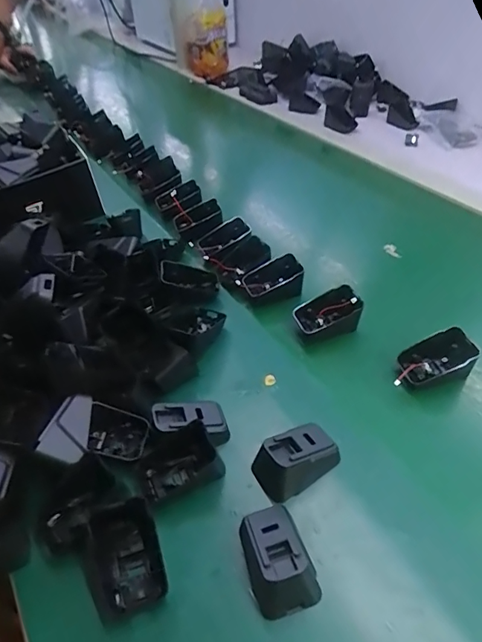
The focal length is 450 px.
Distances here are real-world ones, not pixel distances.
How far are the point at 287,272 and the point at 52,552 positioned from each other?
1.181 ft

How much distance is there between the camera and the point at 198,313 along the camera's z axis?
0.507 metres

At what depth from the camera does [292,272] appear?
532 mm

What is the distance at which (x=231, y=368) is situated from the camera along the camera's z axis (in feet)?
1.501

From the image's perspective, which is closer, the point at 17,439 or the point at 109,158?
the point at 17,439

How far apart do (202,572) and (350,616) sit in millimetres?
105

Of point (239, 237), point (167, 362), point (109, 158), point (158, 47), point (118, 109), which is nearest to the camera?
point (167, 362)

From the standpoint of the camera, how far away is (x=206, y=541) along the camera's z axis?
335 mm

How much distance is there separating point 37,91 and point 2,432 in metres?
1.167

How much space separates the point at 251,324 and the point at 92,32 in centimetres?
186.8

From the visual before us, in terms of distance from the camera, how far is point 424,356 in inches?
17.54

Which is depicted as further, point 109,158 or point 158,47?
point 158,47

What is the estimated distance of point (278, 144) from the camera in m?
1.259

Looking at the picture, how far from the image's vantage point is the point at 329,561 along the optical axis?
12.57 inches

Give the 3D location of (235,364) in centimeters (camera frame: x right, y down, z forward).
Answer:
(-0.6, 4.5, 46.3)

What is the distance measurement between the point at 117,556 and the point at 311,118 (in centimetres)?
92.2

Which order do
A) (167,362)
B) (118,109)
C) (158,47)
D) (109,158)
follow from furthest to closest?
(158,47), (118,109), (109,158), (167,362)

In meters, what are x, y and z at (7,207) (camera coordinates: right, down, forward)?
(-0.319, -0.155, 0.626)

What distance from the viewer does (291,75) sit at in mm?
1123

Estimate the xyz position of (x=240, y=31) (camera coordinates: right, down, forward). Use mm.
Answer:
(-1, -960, 1526)

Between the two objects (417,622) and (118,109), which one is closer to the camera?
(417,622)

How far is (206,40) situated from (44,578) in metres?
1.263

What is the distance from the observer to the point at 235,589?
0.311m
